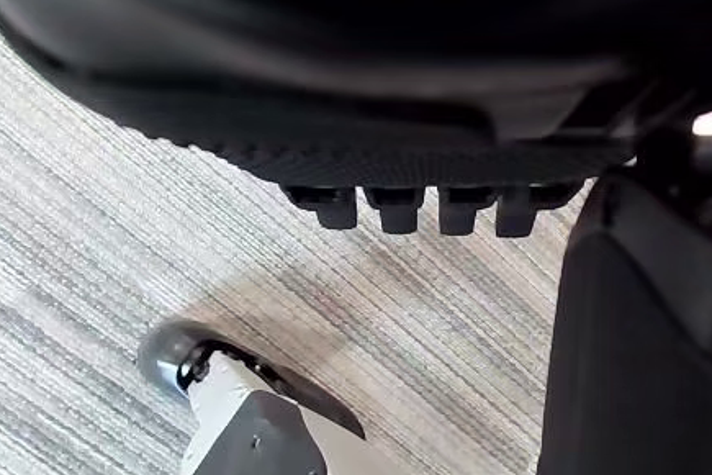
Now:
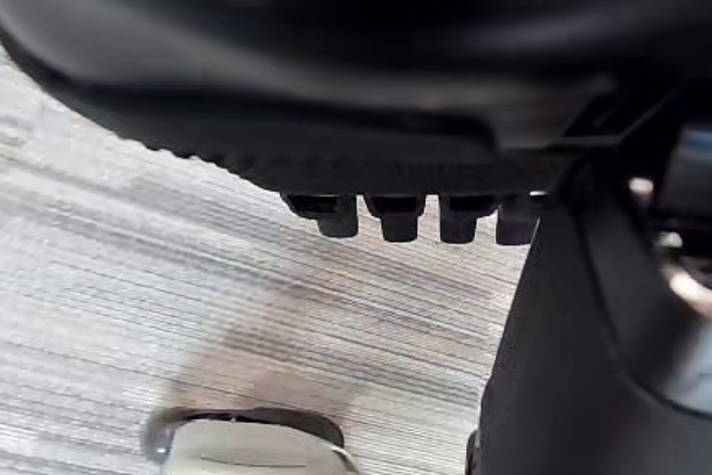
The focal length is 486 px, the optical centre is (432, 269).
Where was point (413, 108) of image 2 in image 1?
on the gripper
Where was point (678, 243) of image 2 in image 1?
moved
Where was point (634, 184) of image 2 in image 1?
moved
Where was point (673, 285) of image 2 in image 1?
moved
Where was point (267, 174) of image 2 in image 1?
on the gripper
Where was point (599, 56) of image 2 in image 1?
on the gripper
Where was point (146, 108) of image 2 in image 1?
on the gripper
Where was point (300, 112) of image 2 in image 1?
on the gripper
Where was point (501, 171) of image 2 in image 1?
on the gripper
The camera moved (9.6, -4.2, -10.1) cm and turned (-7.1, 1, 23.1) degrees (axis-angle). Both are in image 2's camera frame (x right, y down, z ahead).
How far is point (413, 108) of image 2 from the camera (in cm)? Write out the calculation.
Same point in image 1: it moves with the camera, so can't triangulate
Depth ≈ 5.5 cm
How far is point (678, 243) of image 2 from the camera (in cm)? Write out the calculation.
Same point in image 1: it moved, so can't triangulate
Depth ≈ 5.3 cm
